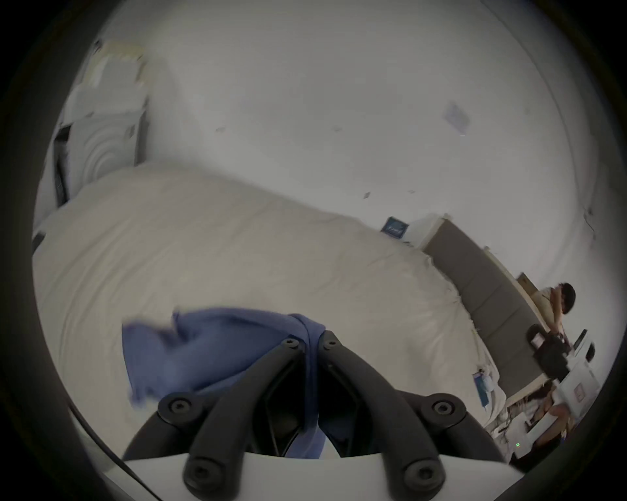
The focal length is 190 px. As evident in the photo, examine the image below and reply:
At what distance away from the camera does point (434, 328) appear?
1.843 ft

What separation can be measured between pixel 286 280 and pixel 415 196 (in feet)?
3.46

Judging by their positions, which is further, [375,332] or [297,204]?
[297,204]

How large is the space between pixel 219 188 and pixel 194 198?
178mm

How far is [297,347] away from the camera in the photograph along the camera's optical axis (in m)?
0.09

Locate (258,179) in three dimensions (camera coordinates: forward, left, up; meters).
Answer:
(1.031, 0.337, 0.432)

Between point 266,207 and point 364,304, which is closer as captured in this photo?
point 364,304

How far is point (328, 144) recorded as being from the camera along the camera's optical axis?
0.93 metres

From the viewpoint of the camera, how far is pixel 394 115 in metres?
0.81

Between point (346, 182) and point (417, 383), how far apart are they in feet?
3.40

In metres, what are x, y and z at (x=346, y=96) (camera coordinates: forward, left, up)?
(0.762, -0.177, 0.840)

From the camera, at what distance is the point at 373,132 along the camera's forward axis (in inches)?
34.46

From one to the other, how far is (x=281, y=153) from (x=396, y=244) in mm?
872

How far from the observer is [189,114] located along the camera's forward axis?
2.484 feet

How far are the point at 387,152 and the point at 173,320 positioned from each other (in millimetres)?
1210

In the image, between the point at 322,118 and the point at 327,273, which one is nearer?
the point at 327,273

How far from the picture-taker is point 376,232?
1106 millimetres

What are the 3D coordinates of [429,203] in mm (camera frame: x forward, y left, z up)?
(1115, -814, 335)

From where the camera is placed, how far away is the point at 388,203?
3.699 feet

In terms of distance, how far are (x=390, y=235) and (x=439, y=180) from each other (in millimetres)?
540

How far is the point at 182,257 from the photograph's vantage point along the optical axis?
0.41 m
